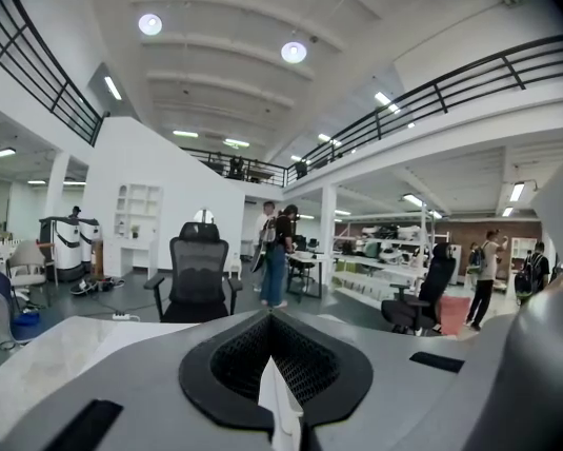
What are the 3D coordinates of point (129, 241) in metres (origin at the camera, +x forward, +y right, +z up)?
(2.303, -2.916, -0.292)

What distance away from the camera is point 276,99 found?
4.935 metres

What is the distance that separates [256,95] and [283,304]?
6.266 meters

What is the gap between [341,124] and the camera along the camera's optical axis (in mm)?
5623

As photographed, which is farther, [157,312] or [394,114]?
[394,114]

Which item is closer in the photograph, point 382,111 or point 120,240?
point 120,240

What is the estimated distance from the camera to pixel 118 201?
7.691 ft

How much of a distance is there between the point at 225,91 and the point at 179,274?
20.338 feet

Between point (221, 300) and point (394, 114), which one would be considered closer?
point (221, 300)

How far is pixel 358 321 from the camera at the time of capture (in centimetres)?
194.3

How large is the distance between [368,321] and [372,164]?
8.474ft

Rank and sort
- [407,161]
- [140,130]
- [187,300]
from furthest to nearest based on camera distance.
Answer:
1. [140,130]
2. [407,161]
3. [187,300]

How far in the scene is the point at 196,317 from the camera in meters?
0.980

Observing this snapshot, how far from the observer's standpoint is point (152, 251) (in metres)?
2.456

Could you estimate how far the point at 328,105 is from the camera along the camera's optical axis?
4.027m

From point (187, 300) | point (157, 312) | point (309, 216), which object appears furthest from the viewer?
point (309, 216)

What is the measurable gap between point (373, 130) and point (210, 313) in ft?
13.040

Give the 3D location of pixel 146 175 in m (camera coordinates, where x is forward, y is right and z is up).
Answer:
(2.643, -2.824, 1.104)

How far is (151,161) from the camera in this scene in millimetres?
2675

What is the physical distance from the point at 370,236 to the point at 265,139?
6.770 m

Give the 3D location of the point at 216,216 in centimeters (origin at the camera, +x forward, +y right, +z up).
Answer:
(343.7, -147.8, 21.3)

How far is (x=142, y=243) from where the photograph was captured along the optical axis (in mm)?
2396

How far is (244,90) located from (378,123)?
4.459 m
